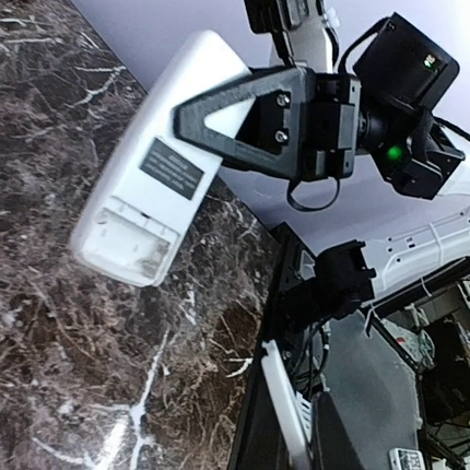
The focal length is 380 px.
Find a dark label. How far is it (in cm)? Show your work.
Pixel: (163, 163)
Opposite edges: (163, 184), (181, 156)
Apparent span = sqrt((181 - 163)^2 + (184 - 156)^2) = 33 px
True span: about 1.6 cm
Distance = focal length * true span / apparent span = 380 * 1.6 / 33 = 18.4 cm
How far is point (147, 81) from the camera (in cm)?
62.1
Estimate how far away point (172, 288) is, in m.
0.395
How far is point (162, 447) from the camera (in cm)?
26.8
